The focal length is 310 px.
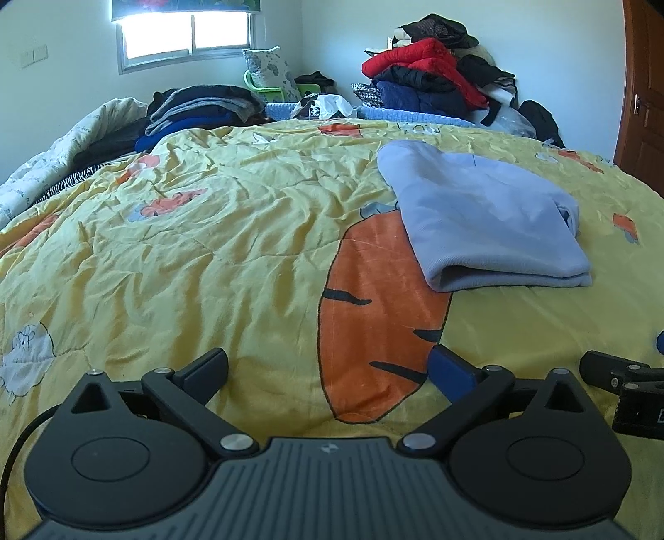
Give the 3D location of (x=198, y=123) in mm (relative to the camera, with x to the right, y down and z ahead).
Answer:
(-284, -333, 581)

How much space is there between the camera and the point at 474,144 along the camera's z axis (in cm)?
51.5

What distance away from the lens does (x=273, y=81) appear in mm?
1778

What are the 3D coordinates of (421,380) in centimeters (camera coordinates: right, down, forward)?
(4.4, 4.9, 13.6)

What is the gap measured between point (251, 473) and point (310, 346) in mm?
104

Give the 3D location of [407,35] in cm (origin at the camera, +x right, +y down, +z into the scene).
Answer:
(46.4, -140.8, 136.8)

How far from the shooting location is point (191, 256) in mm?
219

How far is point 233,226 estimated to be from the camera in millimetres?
254

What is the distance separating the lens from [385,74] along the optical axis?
1.39 meters

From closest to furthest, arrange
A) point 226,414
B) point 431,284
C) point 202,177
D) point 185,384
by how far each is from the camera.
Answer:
1. point 185,384
2. point 226,414
3. point 431,284
4. point 202,177

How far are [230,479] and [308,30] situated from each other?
3.05 metres

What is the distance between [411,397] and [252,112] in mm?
729

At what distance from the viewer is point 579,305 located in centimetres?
16.4

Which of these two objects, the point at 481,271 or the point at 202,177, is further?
the point at 202,177

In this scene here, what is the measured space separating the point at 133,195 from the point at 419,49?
4.989 ft

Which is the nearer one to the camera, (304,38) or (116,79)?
(116,79)

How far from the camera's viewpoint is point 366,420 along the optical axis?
121mm

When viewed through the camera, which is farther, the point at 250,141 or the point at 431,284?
the point at 250,141

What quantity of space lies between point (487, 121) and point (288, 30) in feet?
6.22

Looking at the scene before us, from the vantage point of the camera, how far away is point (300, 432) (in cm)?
11.7

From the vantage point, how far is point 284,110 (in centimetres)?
97.7

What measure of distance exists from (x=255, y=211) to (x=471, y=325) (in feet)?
0.69

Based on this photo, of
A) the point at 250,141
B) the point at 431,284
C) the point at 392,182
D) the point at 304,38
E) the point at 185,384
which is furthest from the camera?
the point at 304,38
